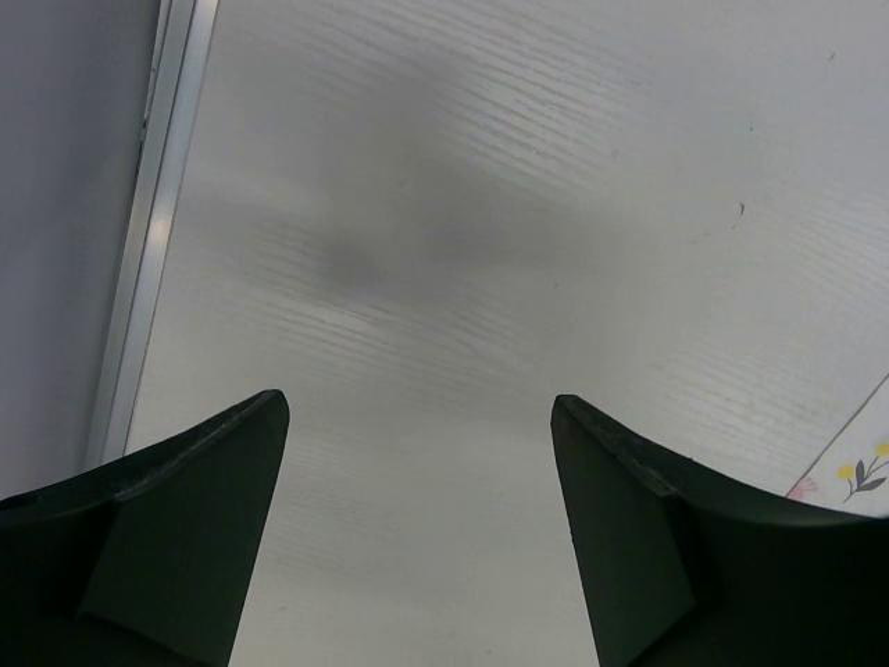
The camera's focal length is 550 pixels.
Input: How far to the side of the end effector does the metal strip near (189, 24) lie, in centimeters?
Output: left 7.9 cm
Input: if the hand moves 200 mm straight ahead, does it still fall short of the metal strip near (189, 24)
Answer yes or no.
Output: no
